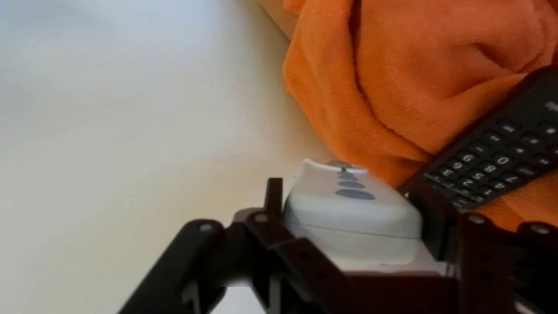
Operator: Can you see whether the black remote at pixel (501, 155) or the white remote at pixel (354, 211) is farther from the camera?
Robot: The black remote
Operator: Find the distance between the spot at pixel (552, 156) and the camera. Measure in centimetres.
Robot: Roughly 19.0 centimetres
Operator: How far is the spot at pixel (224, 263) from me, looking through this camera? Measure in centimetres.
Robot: Roughly 11.3 centimetres
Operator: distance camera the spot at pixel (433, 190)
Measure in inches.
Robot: Roughly 5.7 inches
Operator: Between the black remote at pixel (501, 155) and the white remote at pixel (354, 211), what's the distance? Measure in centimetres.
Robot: Roughly 12.9 centimetres
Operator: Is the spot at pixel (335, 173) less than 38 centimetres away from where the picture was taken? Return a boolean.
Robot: True
